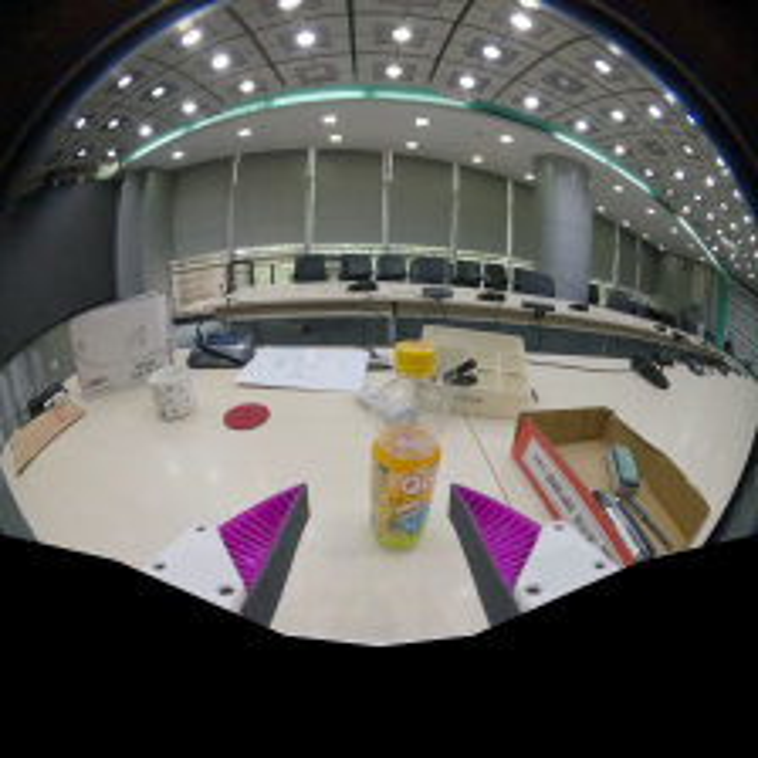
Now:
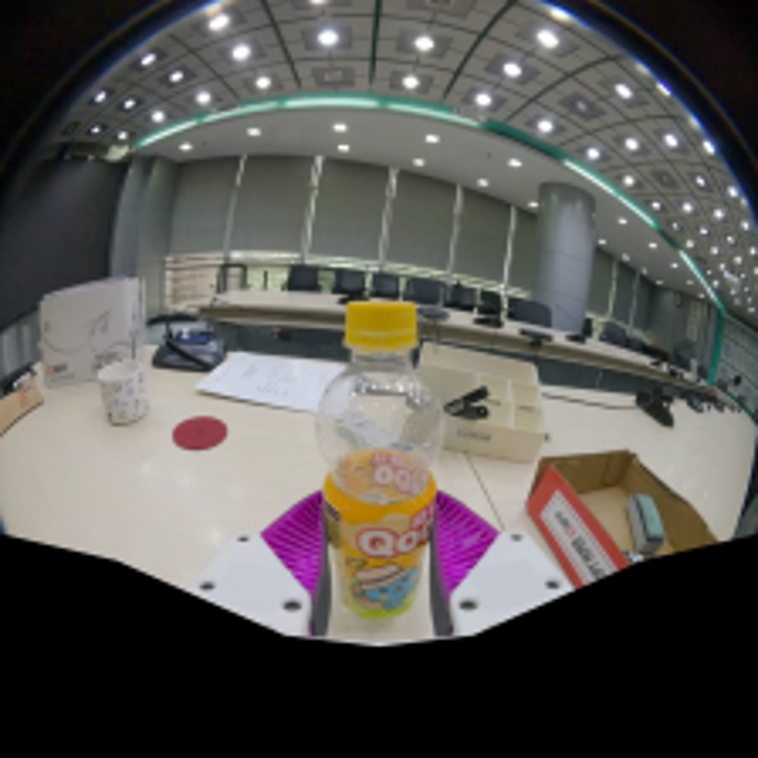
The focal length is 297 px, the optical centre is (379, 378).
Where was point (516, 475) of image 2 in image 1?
[505, 429]
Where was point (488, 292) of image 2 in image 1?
[493, 266]
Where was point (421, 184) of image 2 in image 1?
[416, 165]
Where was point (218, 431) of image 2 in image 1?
[261, 413]
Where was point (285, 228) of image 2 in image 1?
[287, 221]
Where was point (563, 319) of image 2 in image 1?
[566, 289]
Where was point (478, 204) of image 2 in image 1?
[475, 180]
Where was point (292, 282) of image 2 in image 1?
[299, 272]
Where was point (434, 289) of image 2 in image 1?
[439, 267]
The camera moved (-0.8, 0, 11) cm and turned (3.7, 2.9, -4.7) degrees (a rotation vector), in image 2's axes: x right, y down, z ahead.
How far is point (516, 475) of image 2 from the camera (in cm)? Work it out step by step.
Same point in image 1: (505, 429)
Lens distortion: too large to triangulate
Depth by eye ≈ 37.8 cm
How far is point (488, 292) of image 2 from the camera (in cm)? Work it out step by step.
Same point in image 1: (493, 266)
Lens distortion: too large to triangulate
Depth by eye ≈ 560.7 cm
